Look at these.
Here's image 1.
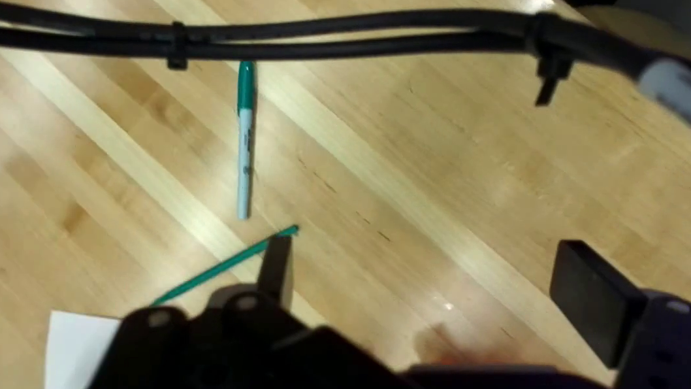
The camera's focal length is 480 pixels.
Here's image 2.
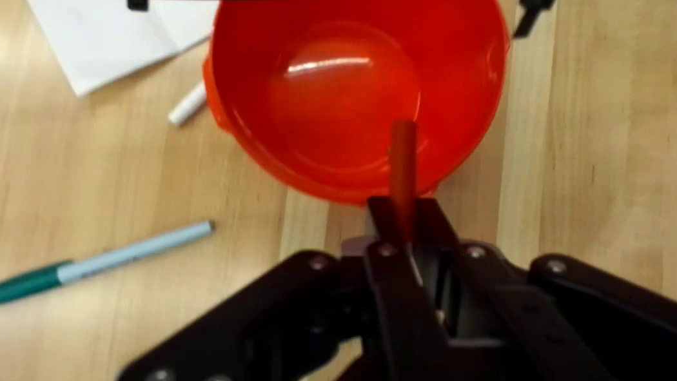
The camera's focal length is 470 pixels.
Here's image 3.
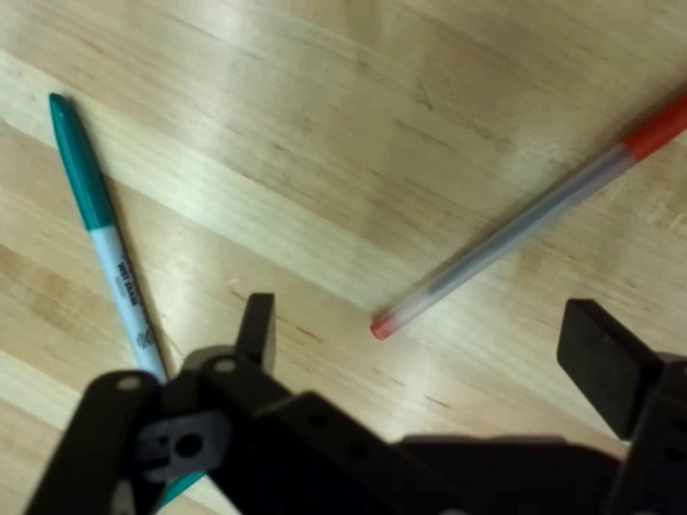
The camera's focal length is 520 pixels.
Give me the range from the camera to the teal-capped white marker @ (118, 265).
~21.4 centimeters
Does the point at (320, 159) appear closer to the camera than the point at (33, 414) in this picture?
yes
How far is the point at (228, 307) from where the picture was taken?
~22.2 centimeters
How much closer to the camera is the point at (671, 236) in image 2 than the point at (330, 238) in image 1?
8.8 centimeters
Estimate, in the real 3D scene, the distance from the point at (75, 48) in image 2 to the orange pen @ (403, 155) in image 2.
~24.5 centimeters
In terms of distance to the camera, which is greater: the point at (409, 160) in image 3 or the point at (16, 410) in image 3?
the point at (16, 410) in image 3
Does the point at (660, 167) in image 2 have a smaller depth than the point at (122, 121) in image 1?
yes
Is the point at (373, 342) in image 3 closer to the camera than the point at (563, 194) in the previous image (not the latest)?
yes
